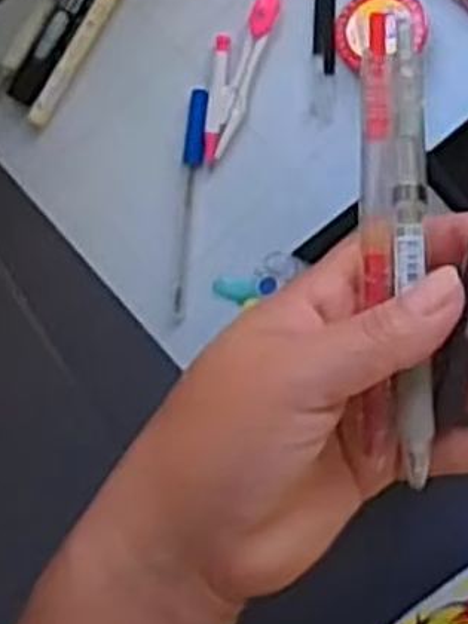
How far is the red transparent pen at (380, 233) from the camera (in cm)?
33.7
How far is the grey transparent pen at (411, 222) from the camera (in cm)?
33.8
